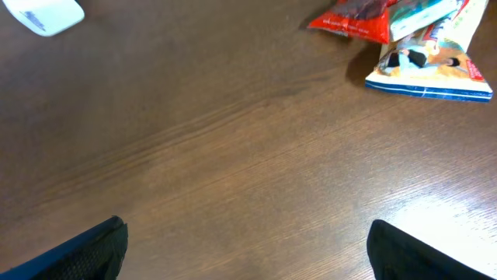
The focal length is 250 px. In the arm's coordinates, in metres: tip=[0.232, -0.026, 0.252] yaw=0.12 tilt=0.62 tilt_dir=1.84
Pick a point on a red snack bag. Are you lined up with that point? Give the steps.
Red snack bag: at (356, 18)
Where the gripper would land if lowered straight down: (267, 198)
Error right in the picture ≈ 0.119 m
Error up in the picture ≈ 0.234 m
Picture right, in the arm's axes = (cos(yaw), sin(yaw)) = (cos(0.12), sin(0.12)) = (0.993, 0.120)
Picture up, in the arm's axes = (-sin(yaw), cos(yaw)) = (-0.120, 0.993)
Move = error right × picture right + error up × picture up = 0.119 × (0.993, 0.120) + 0.234 × (-0.120, 0.993) = (0.090, 0.247) m
Goal = tip + move = (0.232, -0.026) + (0.090, 0.247) = (0.322, 0.221) m
Distance to move = √(0.090² + 0.247²) = 0.263 m
Lined up (within 0.02 m)? 0.263 ≥ 0.02, so no
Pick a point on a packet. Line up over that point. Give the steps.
Packet: at (422, 70)
Where the gripper would land if lowered straight down: (267, 198)
Error right in the picture ≈ 0.189 m
Error up in the picture ≈ 0.155 m
Picture right, in the arm's axes = (cos(yaw), sin(yaw)) = (cos(0.12), sin(0.12)) = (0.993, 0.120)
Picture up, in the arm's axes = (-sin(yaw), cos(yaw)) = (-0.120, 0.993)
Move = error right × picture right + error up × picture up = 0.189 × (0.993, 0.120) + 0.155 × (-0.120, 0.993) = (0.169, 0.177) m
Goal = tip + move = (0.232, -0.026) + (0.169, 0.177) = (0.401, 0.151) m
Distance to move = √(0.169² + 0.177²) = 0.245 m
Lined up already (within 0.02 m)? 0.245 ≥ 0.02, so no
